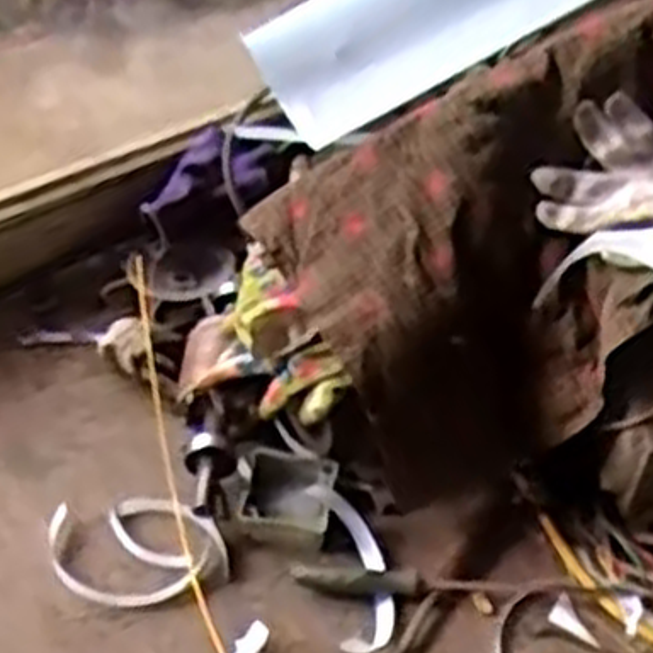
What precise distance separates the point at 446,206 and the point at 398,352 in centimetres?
11.6

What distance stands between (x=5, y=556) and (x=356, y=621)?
28.4cm

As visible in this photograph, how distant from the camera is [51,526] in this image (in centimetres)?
104.0

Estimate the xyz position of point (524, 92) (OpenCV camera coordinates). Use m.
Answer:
(0.155, -0.183, 0.946)

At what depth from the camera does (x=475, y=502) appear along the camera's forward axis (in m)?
1.029

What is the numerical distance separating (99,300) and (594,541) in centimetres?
51.1

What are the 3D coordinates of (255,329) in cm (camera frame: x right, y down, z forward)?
(-5.3, 0.2, 95.0)

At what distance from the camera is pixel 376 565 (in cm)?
101.0

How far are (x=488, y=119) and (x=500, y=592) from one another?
382 mm

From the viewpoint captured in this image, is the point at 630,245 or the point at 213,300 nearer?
the point at 630,245

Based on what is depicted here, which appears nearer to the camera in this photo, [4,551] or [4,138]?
[4,551]

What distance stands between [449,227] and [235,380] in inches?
8.41

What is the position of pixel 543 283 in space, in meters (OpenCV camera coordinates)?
(0.168, -0.033, 0.946)

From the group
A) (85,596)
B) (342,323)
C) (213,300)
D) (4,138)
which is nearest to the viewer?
(342,323)

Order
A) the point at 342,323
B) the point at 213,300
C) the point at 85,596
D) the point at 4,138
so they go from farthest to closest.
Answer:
the point at 4,138 > the point at 213,300 > the point at 85,596 > the point at 342,323

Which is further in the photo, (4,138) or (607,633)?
(4,138)

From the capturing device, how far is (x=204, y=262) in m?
1.188

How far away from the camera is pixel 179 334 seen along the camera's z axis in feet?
3.692

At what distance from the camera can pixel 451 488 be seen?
105.1 centimetres

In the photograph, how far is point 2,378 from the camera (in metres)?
1.137

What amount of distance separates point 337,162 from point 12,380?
1.243 ft

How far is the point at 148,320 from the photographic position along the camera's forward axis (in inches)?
44.41

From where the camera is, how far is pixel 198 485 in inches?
40.83
